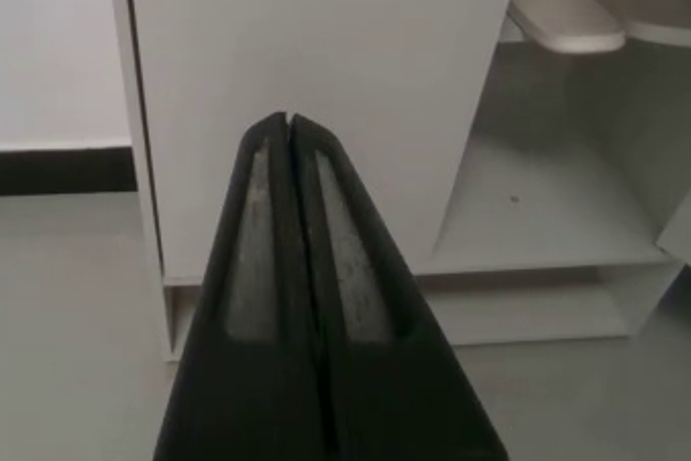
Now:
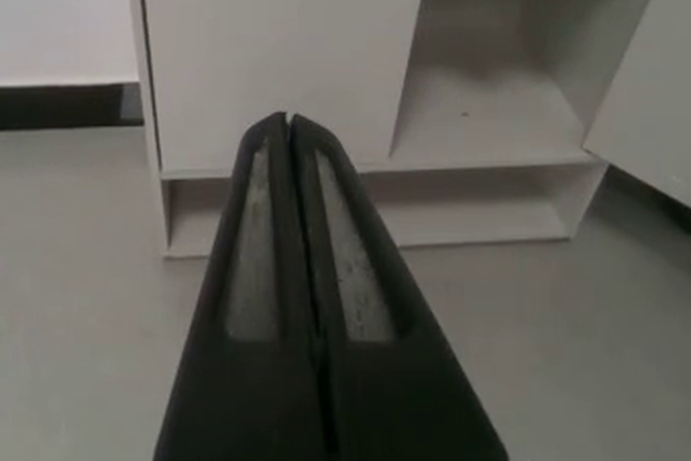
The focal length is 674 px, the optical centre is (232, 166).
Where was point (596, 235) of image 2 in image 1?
[662, 332]
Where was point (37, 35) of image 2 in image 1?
[22, 97]
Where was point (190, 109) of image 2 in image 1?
[197, 216]
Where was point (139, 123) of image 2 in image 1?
[138, 189]
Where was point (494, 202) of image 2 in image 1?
[542, 293]
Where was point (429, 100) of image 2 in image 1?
[475, 185]
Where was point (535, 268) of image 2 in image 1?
[592, 373]
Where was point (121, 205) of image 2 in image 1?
[116, 292]
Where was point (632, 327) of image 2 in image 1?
out of view
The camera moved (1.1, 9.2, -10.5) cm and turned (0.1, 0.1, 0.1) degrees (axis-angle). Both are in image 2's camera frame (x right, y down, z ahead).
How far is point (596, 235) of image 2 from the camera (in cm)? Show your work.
Same point in image 1: (662, 332)
Lens distortion: small
Without the rotation = (662, 332) rotated by (-0.1, -0.1, -0.1) degrees = (661, 332)
Shift in y = 332 - 235 = 97 px
Pixels from centre = 332 - 166 = 166 px
Depth = (focal length × move down - pixels from centre × move ahead) / shift = (674 × 9.2 - 166 × (-10.5)) / 97 = (6200.8 - (-1743)) / 97 = 7943.8 / 97 = 81.9 cm
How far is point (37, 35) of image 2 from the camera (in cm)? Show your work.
Same point in image 1: (22, 97)
Lens distortion: small
Without the rotation = (22, 97) rotated by (-0.1, -0.1, -0.1) degrees = (21, 99)
Shift in y = 99 - 35 = 64 px
Pixels from centre = 99 - 166 = -67 px
Depth = (focal length × move down - pixels from centre × move ahead) / shift = (674 × 9.2 - (-67) × (-10.5)) / 64 = (6200.8 - 703.5) / 64 = 5497.3 / 64 = 85.9 cm
